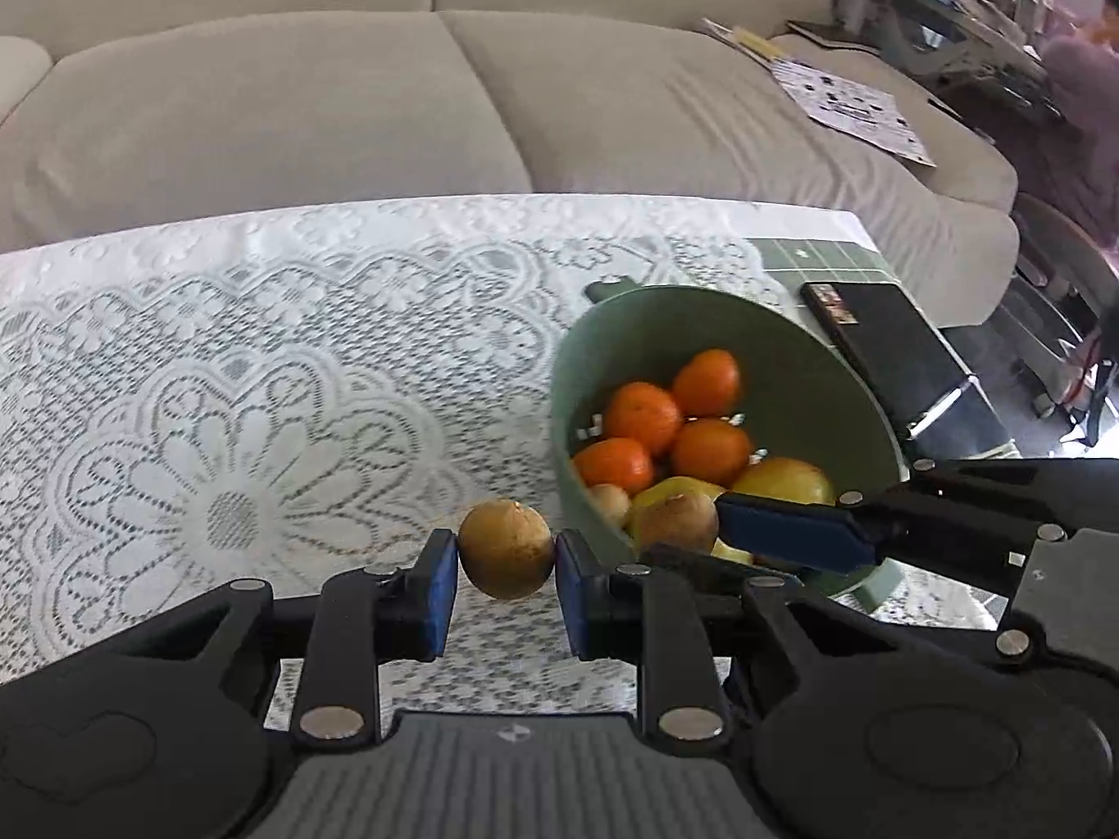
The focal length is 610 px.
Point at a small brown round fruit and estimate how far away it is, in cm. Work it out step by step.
Pixel: (507, 549)
Edges: (499, 500), (513, 599)
Span in pixels = √((513 - 499)² + (599 - 500)²) = 100 px
True span ≈ 2.6 cm
Depth = focal length · true span / span in pixels = 610 · 2.6 / 100 = 15.9 cm
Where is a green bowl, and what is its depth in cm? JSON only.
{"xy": [807, 409], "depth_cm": 34.4}
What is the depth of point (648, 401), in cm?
33.4
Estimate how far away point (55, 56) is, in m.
0.754
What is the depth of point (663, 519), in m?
0.176
